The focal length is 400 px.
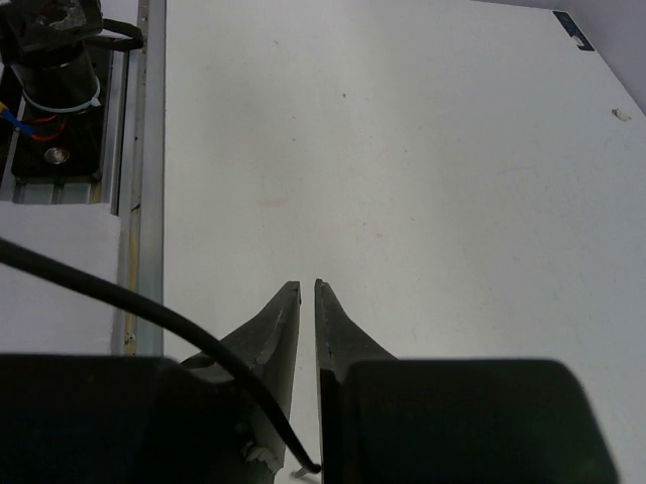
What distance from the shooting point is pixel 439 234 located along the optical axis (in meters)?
0.412

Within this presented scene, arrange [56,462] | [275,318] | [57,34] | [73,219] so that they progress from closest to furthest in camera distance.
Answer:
[56,462] → [275,318] → [57,34] → [73,219]

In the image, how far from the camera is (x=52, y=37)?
0.987 ft

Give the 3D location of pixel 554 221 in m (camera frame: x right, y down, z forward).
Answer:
(0.269, -0.031, 0.456)

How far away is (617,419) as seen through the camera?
0.349 meters

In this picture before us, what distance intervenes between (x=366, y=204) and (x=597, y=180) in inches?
12.89

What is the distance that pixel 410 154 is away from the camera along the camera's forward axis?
0.460 meters

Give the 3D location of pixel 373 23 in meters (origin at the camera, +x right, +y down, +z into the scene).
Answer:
(0.075, -0.332, 0.579)

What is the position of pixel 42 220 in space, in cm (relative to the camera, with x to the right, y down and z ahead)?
(-23.9, -2.4, 33.4)

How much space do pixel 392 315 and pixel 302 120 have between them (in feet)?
0.797

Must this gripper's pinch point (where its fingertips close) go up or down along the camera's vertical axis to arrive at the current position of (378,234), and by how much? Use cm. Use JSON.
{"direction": "up", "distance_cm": 3.0}

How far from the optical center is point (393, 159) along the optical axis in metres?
0.450

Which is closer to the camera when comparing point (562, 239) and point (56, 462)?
point (56, 462)

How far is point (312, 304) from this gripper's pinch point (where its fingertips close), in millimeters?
199

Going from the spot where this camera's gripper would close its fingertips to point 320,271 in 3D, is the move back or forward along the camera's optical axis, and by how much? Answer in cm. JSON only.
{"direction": "forward", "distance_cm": 21.3}

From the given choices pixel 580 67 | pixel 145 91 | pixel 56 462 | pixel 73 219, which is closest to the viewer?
pixel 56 462

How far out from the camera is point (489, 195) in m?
0.454

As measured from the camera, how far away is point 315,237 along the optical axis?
1.246 feet

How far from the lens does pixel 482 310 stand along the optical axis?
0.378 metres

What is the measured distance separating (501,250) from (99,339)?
384mm

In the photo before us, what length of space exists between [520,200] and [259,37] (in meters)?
0.384

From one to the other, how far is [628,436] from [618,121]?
461 millimetres

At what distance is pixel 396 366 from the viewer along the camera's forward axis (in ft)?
0.114

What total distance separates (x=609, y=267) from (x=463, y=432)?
1.678 feet

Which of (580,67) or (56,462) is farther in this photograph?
(580,67)

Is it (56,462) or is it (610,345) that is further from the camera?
(610,345)

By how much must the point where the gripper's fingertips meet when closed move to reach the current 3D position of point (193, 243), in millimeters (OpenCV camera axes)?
(-109, -21, 202)
